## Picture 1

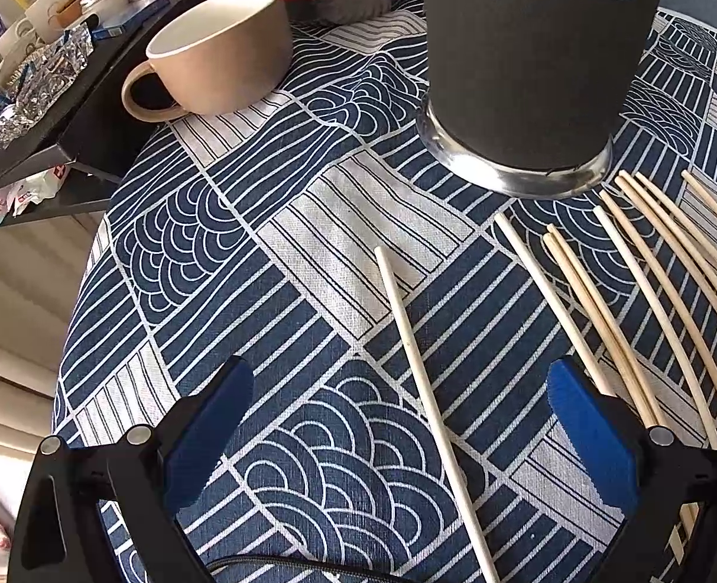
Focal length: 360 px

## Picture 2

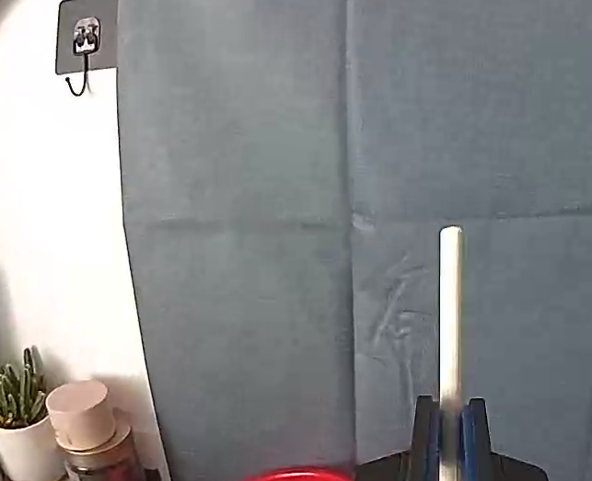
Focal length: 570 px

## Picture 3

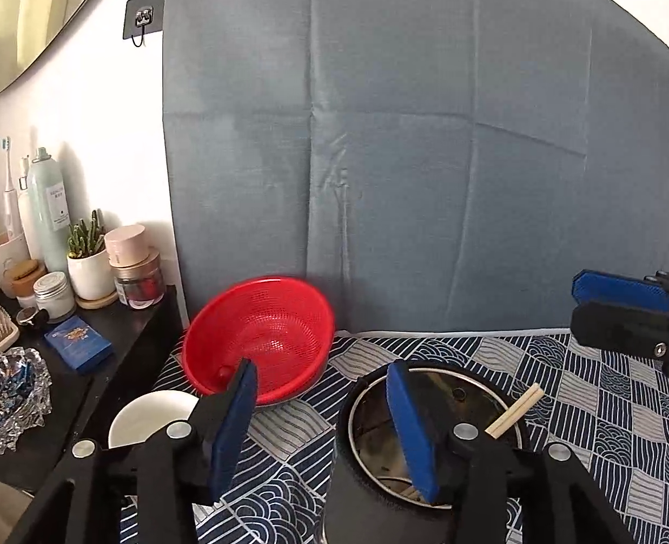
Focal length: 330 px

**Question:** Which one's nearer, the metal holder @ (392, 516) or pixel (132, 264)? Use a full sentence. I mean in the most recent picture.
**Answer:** Of pixel (132, 264) and the metal holder @ (392, 516), the one nearer the lens is the metal holder @ (392, 516).

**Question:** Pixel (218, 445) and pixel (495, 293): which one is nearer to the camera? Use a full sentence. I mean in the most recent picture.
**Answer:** When pixel (218, 445) and pixel (495, 293) are compared by distance to the camera, the closer is pixel (218, 445).

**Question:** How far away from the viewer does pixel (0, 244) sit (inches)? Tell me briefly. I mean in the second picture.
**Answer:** Looking through the camera, pixel (0, 244) is about 18.7 inches away.

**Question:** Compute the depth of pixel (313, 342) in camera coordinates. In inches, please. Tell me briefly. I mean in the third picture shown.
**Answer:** The photo places pixel (313, 342) at a depth of 15.3 inches.

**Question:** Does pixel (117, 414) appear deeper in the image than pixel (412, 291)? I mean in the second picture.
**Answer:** yes

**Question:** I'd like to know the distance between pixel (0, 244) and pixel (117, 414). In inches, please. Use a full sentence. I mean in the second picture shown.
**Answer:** Pixel (117, 414) lies at a distance from pixel (0, 244) of about 7.3 inches.

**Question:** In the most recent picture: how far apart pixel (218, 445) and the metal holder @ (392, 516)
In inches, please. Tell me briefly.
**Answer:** From pixel (218, 445) to the metal holder @ (392, 516) it is 3.8 inches.

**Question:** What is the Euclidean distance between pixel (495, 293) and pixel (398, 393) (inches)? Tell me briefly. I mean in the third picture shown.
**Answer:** From pixel (495, 293) to pixel (398, 393) it is 16.7 inches.

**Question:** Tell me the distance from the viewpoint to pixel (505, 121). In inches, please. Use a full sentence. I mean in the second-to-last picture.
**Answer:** Judging by eye, pixel (505, 121) is 14.7 inches from the camera.

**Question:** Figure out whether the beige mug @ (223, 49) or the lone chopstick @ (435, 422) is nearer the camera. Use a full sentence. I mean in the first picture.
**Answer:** The nearer to the camera, of the lone chopstick @ (435, 422) and the beige mug @ (223, 49), is the lone chopstick.

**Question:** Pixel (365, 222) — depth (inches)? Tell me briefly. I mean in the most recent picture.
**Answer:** Pixel (365, 222) lies at roughly 16.1 inches from the camera.

